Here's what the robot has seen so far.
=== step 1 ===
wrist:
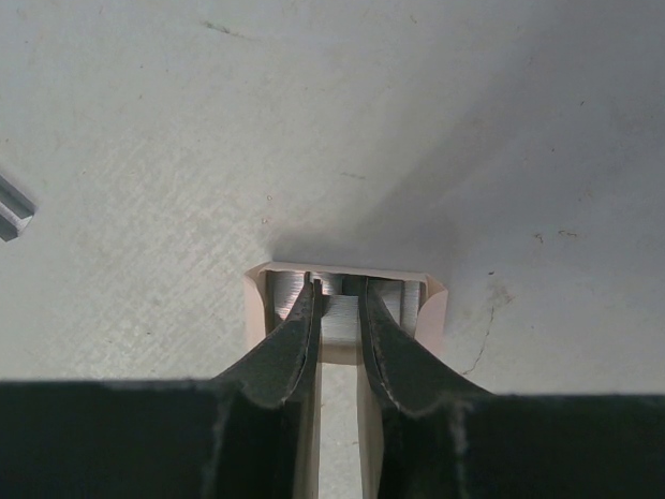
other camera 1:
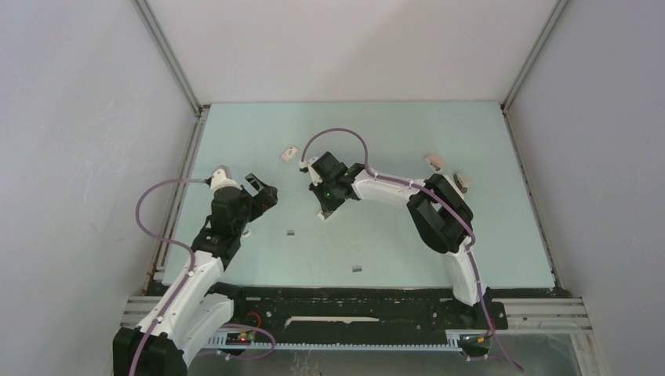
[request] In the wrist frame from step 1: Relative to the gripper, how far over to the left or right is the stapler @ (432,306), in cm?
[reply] 3.0 cm to the right
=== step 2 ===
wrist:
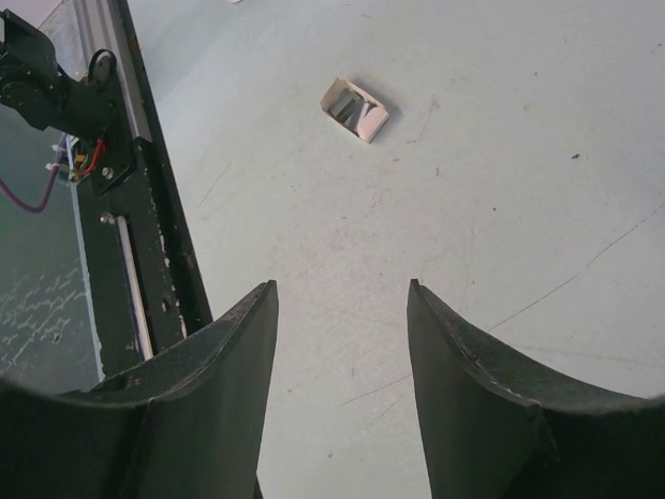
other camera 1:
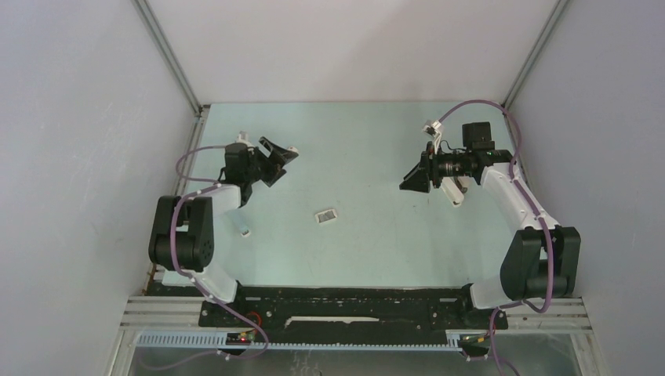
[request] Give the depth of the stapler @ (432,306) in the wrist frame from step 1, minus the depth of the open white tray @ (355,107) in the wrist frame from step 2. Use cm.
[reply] -24.6 cm
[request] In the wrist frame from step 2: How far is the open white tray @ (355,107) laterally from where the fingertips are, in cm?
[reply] 1.0 cm to the right
